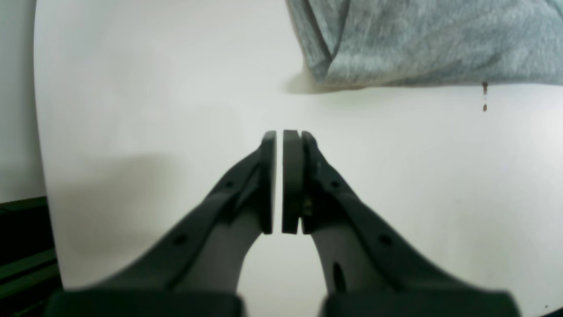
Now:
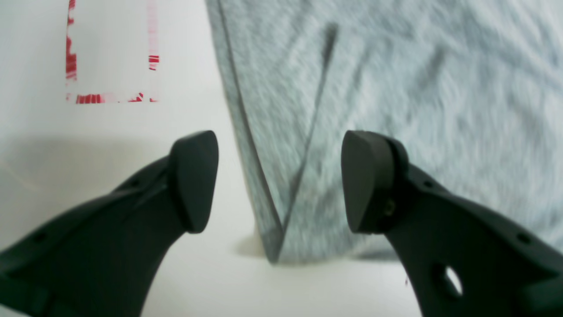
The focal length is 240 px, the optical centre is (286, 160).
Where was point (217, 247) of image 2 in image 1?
[268, 87]
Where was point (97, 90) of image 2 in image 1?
out of view
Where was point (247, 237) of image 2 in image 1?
[296, 75]
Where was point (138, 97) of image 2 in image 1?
out of view
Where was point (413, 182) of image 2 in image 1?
on the gripper
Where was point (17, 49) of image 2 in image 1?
out of view
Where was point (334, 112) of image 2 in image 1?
out of view
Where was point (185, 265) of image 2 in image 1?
[241, 107]
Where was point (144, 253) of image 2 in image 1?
on the gripper
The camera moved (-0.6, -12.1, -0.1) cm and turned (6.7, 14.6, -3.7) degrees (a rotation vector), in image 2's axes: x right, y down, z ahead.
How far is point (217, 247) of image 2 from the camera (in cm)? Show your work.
Match in image 1: (268, 87)
Lens distortion: small
With the camera's turn undone = (268, 87) rotated by (-6.7, -14.6, 3.7) degrees = (209, 111)
Disparity in y = 111 − 247 = -136 px
Pixels from centre = 111 − 160 = -49 px
Depth = (focal length × move down − pixels from centre × move ahead) ÷ disparity = (240 × (-12.1) − (-49) × (-0.1)) ÷ (-136) = (-2904 − 4.9) ÷ (-136) = -2908.9 ÷ (-136) = 21.4 cm
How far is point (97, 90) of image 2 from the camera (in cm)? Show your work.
Match in image 1: out of view, so can't triangulate
Depth by eye ≈ 21.9 cm
